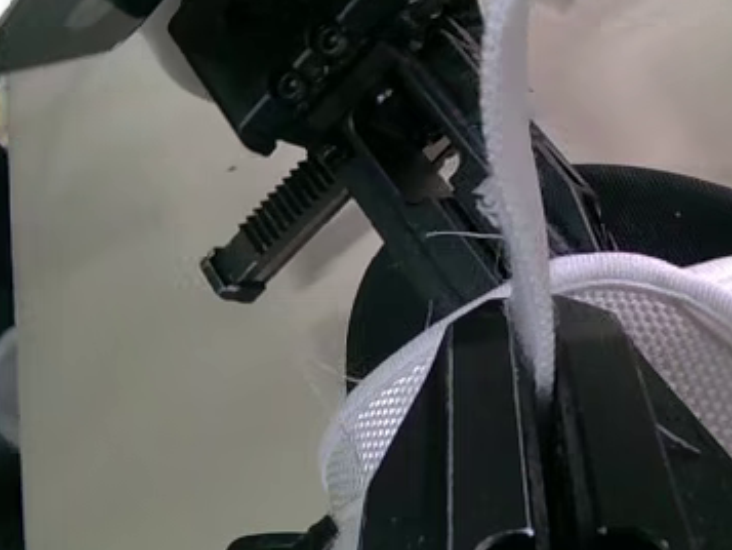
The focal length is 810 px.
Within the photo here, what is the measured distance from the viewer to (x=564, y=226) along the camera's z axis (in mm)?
117

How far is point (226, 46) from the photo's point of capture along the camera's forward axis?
0.135 metres

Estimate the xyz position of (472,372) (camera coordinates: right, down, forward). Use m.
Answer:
(0.010, 0.009, 0.074)

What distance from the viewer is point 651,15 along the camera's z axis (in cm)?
20.2

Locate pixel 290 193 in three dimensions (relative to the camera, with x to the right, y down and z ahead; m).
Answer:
(-0.015, -0.017, 0.166)

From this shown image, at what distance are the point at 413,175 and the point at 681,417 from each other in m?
0.080

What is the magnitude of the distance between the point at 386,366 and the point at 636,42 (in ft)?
0.430

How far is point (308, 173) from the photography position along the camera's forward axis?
0.163 meters

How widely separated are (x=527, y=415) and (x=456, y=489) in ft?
0.033

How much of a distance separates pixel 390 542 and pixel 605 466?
0.018 m

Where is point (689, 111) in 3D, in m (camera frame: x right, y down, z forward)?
(0.080, -0.040, 0.188)

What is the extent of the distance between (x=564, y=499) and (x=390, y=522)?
15 mm

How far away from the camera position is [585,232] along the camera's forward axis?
11.4cm

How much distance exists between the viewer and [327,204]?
0.543 ft

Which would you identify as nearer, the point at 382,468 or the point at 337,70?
the point at 382,468

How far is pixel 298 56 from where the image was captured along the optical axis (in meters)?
0.130

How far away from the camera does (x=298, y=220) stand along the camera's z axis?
16.6 centimetres

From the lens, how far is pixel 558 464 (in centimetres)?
6.9
